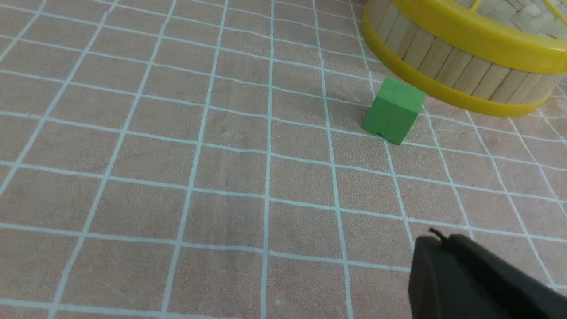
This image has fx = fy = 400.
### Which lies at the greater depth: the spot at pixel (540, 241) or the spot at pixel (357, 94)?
The spot at pixel (357, 94)

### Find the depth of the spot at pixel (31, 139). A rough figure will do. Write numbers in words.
Twenty-four centimetres

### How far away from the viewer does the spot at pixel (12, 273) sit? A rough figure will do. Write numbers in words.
Nineteen centimetres

